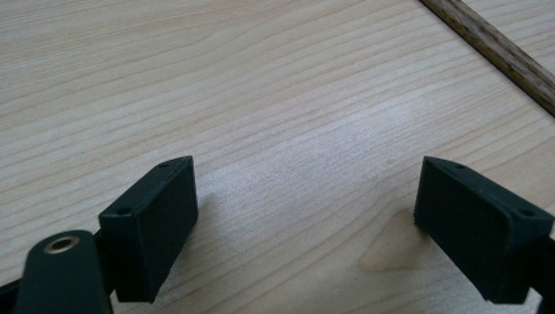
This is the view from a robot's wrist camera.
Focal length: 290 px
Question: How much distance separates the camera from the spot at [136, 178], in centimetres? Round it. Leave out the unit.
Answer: 11

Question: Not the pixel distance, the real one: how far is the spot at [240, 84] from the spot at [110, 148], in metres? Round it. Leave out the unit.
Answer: 0.06

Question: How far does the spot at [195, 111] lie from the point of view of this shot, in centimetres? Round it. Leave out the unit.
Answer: 12

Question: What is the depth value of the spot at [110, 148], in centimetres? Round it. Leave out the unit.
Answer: 11

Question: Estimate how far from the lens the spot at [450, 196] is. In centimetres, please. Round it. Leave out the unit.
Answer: 7

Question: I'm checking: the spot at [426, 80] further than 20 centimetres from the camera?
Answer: no

